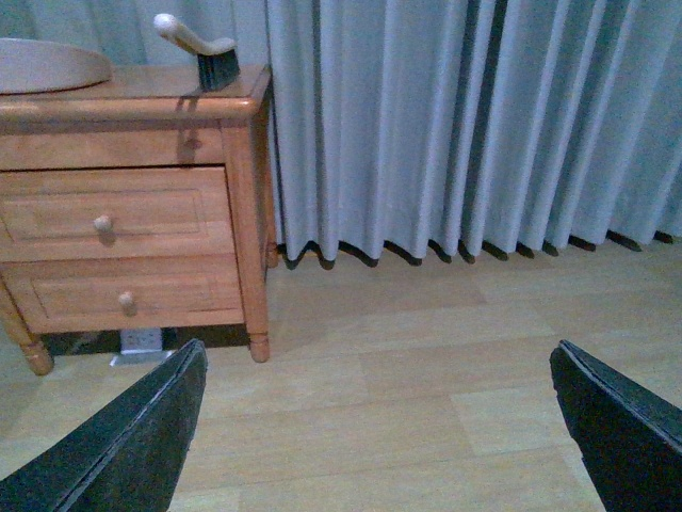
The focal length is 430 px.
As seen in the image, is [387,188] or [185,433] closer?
[185,433]

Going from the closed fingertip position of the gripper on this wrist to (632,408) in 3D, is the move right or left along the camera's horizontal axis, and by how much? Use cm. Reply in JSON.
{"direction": "right", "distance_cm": 4.4}

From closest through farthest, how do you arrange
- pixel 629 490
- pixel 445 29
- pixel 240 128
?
pixel 629 490 → pixel 240 128 → pixel 445 29

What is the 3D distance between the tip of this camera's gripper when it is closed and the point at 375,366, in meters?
0.805

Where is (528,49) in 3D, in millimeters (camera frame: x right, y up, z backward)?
(400, 453, -902)

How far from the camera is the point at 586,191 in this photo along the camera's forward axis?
1108 millimetres

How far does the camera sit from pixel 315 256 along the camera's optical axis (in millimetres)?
1235

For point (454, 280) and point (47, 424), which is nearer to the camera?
point (47, 424)

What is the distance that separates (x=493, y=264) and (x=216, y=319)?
787 millimetres

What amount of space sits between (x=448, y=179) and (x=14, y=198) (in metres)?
0.860

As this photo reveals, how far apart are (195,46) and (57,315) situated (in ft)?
1.699

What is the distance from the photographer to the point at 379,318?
100.9 centimetres

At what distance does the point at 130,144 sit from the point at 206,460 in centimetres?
50.3

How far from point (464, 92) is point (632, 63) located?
38.7 centimetres

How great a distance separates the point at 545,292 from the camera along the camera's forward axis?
3.559 ft

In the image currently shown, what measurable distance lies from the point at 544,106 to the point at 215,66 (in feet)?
2.278

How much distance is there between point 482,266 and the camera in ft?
3.889

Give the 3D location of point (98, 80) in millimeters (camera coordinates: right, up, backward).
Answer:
(-387, 287, -670)

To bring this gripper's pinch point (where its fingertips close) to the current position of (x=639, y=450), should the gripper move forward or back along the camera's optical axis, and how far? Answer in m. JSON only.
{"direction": "back", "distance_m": 0.026}

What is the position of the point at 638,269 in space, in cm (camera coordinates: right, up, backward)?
(83.1, -2.3, -117.4)

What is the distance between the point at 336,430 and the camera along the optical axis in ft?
2.434

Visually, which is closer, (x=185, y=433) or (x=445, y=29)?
(x=185, y=433)

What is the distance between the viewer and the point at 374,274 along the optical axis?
1.151 meters

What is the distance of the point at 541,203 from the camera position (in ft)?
3.502

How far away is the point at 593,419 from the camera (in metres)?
0.085

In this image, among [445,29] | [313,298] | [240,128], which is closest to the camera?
[240,128]

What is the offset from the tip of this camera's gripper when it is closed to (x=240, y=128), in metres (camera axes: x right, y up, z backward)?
(-0.153, 0.213, -0.509)
